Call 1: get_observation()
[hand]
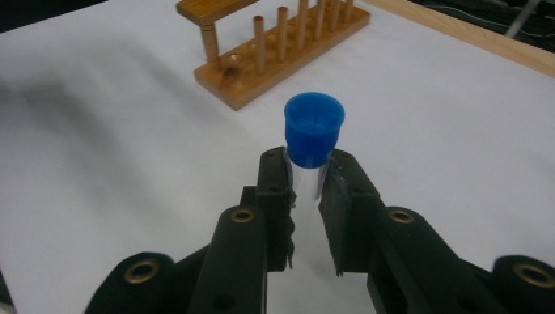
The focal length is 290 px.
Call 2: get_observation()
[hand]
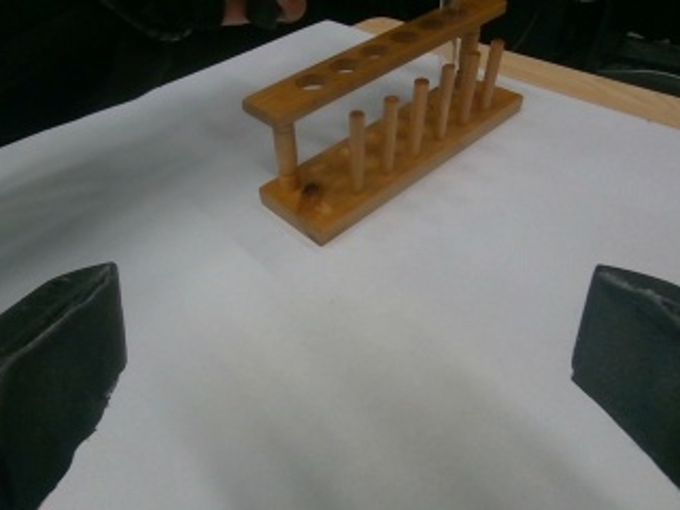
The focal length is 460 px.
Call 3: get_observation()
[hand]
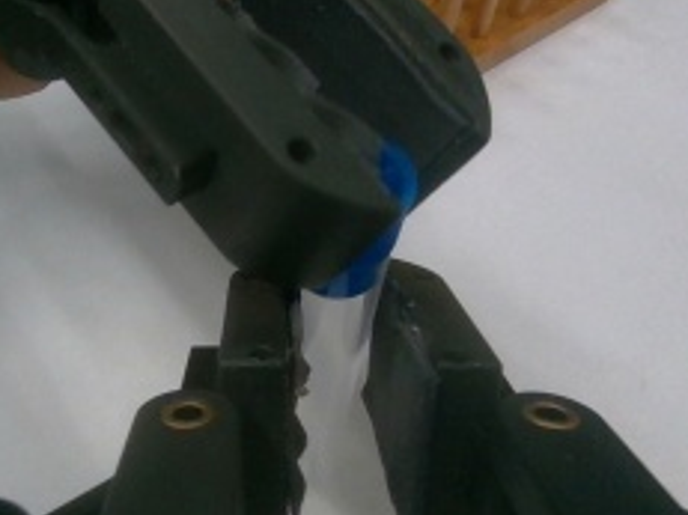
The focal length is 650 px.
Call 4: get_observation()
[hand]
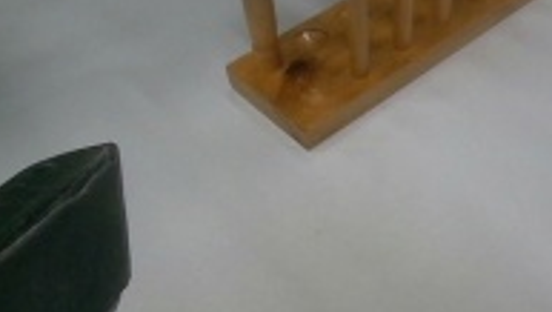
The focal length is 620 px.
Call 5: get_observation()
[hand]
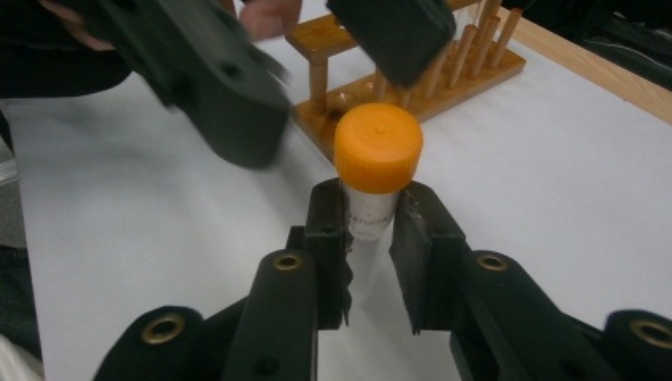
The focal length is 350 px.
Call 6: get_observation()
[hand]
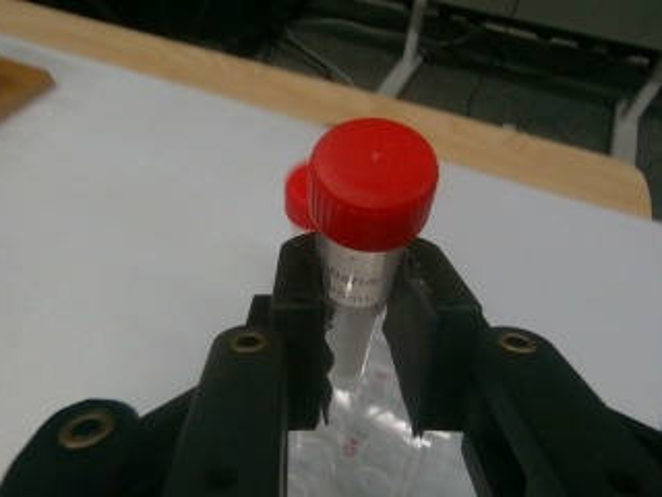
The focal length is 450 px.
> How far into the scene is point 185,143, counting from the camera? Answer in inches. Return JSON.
{"result_in": 13.2}
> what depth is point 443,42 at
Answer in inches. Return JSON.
{"result_in": 69.8}
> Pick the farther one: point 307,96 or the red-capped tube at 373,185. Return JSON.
{"result": "point 307,96"}
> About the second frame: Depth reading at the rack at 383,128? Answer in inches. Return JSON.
{"result_in": 12.4}
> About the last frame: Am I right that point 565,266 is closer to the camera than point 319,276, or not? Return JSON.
{"result": false}
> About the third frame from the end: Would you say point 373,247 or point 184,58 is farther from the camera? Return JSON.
{"result": "point 184,58"}
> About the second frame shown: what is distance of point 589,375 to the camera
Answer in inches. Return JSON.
{"result_in": 3.4}
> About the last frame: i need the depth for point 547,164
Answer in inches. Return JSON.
{"result_in": 15.0}
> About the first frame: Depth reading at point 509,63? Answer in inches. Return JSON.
{"result_in": 13.1}
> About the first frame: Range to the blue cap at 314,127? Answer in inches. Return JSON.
{"result_in": 2.6}
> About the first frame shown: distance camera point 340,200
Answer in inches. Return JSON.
{"result_in": 3.1}
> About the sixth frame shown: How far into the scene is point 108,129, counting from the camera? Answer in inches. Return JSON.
{"result_in": 13.4}
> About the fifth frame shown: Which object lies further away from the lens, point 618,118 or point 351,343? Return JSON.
{"result": "point 618,118"}
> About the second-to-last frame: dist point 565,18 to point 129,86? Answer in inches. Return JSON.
{"result_in": 63.1}
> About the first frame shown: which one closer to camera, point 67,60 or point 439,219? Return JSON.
{"result": "point 439,219"}
